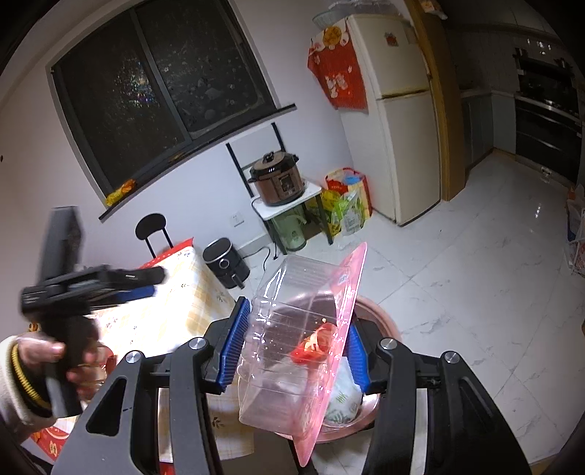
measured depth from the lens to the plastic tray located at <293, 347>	4 inches
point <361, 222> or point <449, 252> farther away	point <361, 222>
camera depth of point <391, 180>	49 inches
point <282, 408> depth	4 inches
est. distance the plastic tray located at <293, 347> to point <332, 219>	57 inches
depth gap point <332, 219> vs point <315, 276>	54 inches
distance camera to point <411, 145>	43 inches
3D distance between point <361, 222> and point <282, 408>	61 inches
